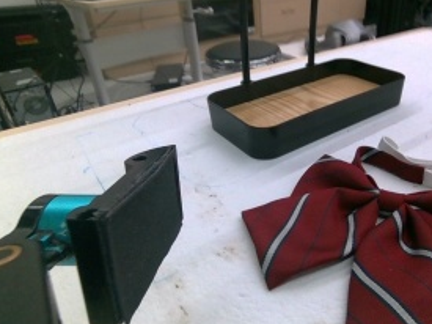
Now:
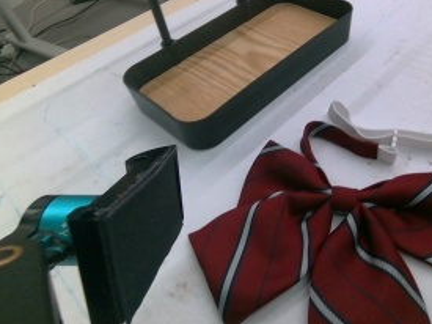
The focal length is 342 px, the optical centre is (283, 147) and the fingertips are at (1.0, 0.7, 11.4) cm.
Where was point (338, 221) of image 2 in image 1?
[384, 217]
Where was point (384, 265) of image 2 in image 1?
[430, 254]
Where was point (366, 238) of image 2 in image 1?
[410, 233]
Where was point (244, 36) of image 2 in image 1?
[308, 91]
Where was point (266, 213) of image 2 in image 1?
[316, 201]
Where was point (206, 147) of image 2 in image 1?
[266, 157]
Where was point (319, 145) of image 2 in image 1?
[370, 168]
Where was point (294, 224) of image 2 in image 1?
[341, 215]
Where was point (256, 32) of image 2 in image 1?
[319, 89]
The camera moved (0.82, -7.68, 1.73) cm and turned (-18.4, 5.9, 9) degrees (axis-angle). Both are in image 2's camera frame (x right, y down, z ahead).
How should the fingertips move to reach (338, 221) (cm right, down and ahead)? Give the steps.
In image 1: (384, 217)
Lens distortion: small
Corrected for the turn = (384, 217) rotated by (18.4, -5.9, -9) degrees = (347, 93)
Shift in y = 93 - 221 = -128 px
Pixels from centre = 93 - 147 = -54 px
Depth = (focal length * move down - pixels from centre * move ahead) / shift = (342 * (-7.68) - (-54) * 1.73) / (-128) = (-2626.56 - (-93.42)) / (-128) = -2533.14 / (-128) = 19.8 cm
Right of the camera = (x - centre x) * depth / focal length = (338 - 283) * 19.8 / 342 = 3.2 cm
Down from the camera = (y - centre y) * depth / focal length = (221 - 147) * 19.8 / 342 = 4.3 cm
From the fingertips = (right, down, depth) - fingertips = (3.2, 4.3, 19.8) - (1.0, 0.7, 11.4) = (2.2, 3.6, 8.4) cm
Between the fingers? no
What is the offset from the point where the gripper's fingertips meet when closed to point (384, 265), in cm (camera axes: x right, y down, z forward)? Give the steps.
In image 1: (430, 254)
Lens distortion: small
Corrected for the turn = (430, 254) rotated by (18.4, -5.9, -9) degrees = (391, 120)
Shift in y = 120 - 265 = -145 px
Pixels from centre = 120 - 147 = -27 px
Depth = (focal length * move down - pixels from centre * move ahead) / shift = (342 * (-7.68) - (-27) * 1.73) / (-145) = (-2626.56 - (-46.71)) / (-145) = -2579.85 / (-145) = 17.8 cm
Right of the camera = (x - centre x) * depth / focal length = (384 - 283) * 17.8 / 342 = 5.3 cm
Down from the camera = (y - centre y) * depth / focal length = (265 - 147) * 17.8 / 342 = 6.1 cm
From the fingertips = (right, down, depth) - fingertips = (5.3, 6.1, 17.8) - (1.0, 0.7, 11.4) = (4.3, 5.4, 6.4) cm
Between the fingers? no
